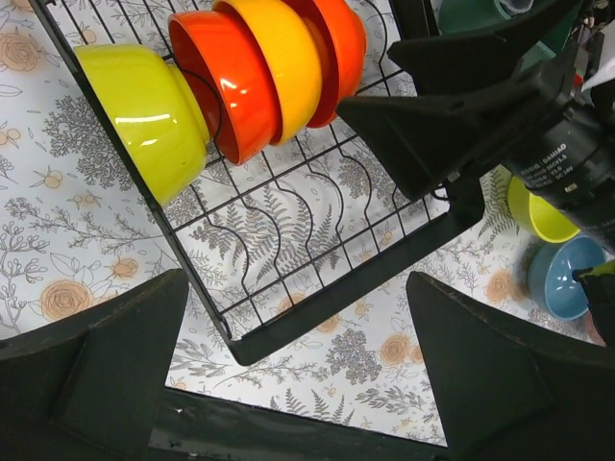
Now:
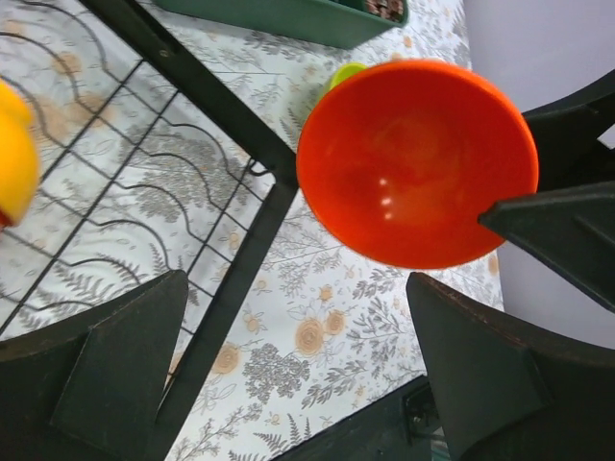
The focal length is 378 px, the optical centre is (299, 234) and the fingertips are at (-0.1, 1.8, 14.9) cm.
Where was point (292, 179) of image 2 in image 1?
[465, 216]
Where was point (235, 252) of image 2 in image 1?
[384, 247]
